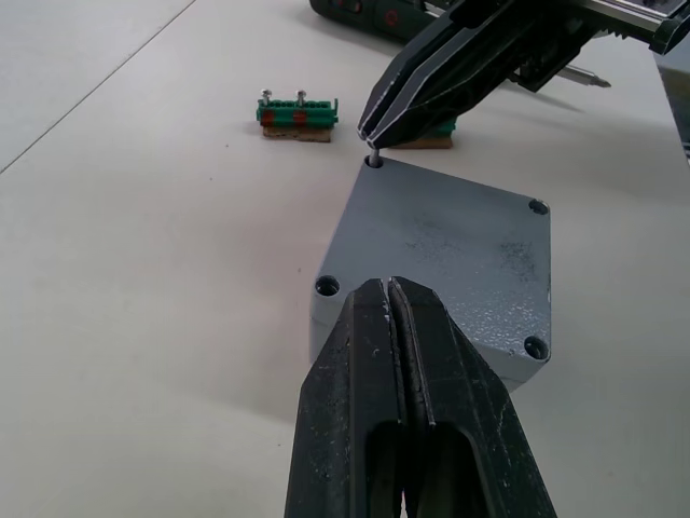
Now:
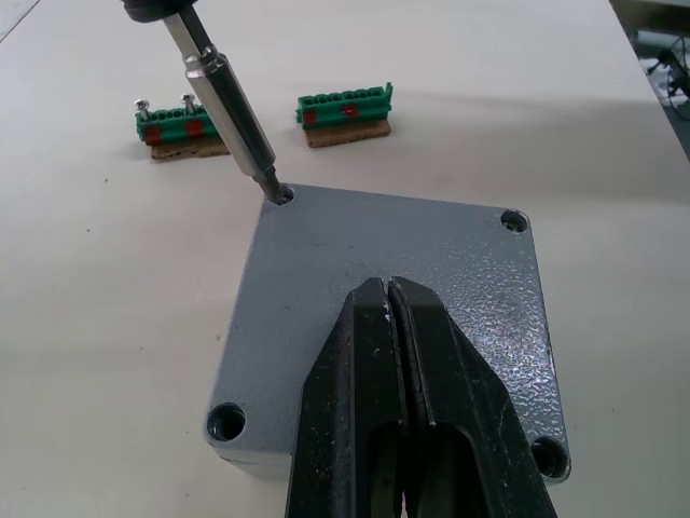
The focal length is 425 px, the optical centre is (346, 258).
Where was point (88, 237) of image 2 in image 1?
[212, 185]
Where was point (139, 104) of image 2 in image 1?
[264, 92]
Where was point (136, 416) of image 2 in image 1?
[239, 310]
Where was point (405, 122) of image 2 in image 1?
[465, 139]
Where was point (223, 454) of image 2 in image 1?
[318, 321]
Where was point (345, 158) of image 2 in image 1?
[413, 160]
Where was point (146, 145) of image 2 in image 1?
[260, 125]
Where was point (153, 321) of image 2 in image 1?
[256, 250]
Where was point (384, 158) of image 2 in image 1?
[445, 165]
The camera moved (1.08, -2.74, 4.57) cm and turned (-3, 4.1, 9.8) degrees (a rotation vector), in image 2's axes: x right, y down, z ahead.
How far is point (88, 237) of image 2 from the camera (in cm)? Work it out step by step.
In image 1: (212, 185)
Lens distortion: small
Corrected for the turn = (212, 185) rotated by (3, -4.1, -9.8) degrees = (164, 187)
Parallax in x = 164 - 88 = 76 px
Pixels from centre = 164 - 346 = -182 px
Depth = (focal length · move right - pixels from centre · move ahead) / parallax = (425 · 1.08 - (-182) · 4.57) / 76 = (459 - (-831.74)) / 76 = 1290.74 / 76 = 17.0 cm
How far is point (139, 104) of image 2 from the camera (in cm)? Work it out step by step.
In image 1: (264, 92)
Lens distortion: small
Corrected for the turn = (264, 92) rotated by (3, -4.1, -9.8) degrees = (200, 82)
Parallax in x = 200 - 139 = 61 px
Pixels from centre = 200 - 346 = -146 px
Depth = (focal length · move right - pixels from centre · move ahead) / parallax = (425 · 1.08 - (-146) · 4.57) / 61 = (459 - (-667.22)) / 61 = 1126.22 / 61 = 18.5 cm
